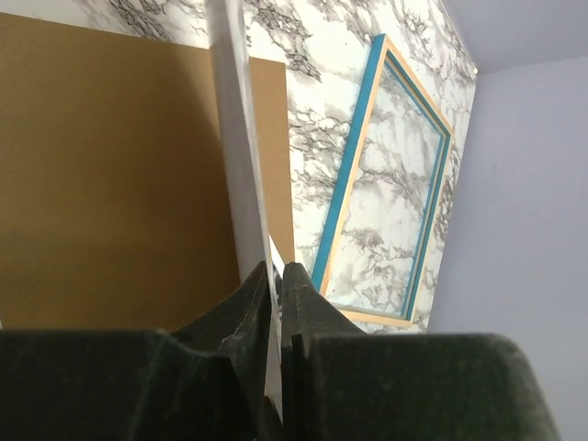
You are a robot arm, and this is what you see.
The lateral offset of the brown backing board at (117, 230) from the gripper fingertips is six inches to the left.
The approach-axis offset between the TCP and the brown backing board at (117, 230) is four inches.
